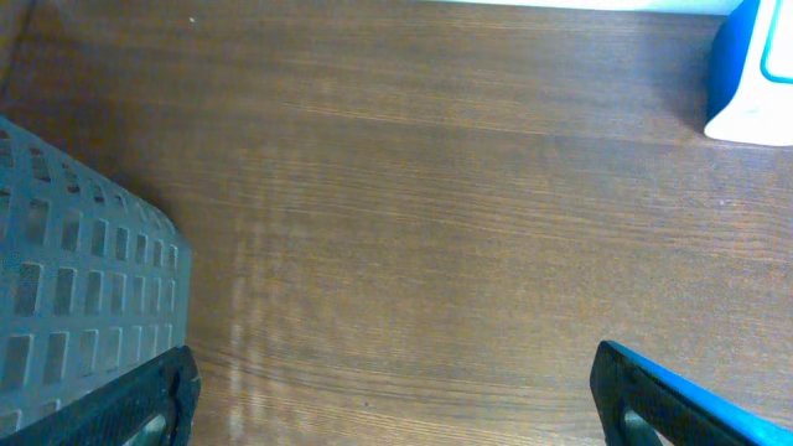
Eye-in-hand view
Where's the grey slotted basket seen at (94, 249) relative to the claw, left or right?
I'm going with left.
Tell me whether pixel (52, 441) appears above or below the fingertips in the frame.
Pixel (52, 441) appears below the fingertips in the frame.
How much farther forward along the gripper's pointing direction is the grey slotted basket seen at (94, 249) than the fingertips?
Approx. 0.154 metres.
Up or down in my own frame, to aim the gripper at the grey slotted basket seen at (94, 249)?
The gripper should go down.
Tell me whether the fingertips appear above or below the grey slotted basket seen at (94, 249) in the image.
In the image, the fingertips are below the grey slotted basket seen at (94, 249).
